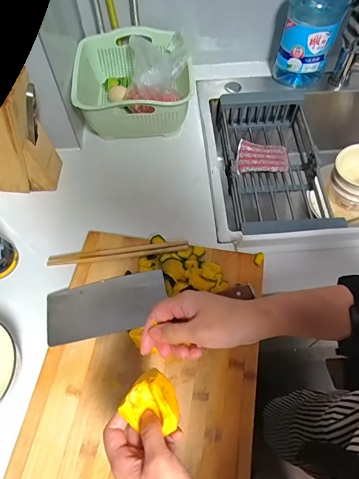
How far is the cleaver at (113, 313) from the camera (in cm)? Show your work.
Edges: (46, 320), (166, 295)
Actual size ~ 18.8 cm
Size in pixels = sqrt((166 - 46)**2 + (320 - 295)**2) = 123 px
Focal length ~ 360 px
Depth = focal length * actual size / size in pixels = 360 * 18.8 / 123 = 55.0 cm
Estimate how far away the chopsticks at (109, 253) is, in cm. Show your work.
Edges: (47, 261), (188, 245)
Actual size ~ 23.9 cm
Size in pixels = sqrt((188 - 47)**2 + (261 - 245)**2) = 142 px
Depth = focal length * actual size / size in pixels = 360 * 23.9 / 142 = 60.6 cm
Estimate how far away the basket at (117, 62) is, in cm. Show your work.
Edges: (71, 82), (193, 82)
Actual size ~ 25.4 cm
Size in pixels = 193 - 71 = 122 px
Depth = focal length * actual size / size in pixels = 360 * 25.4 / 122 = 75.0 cm
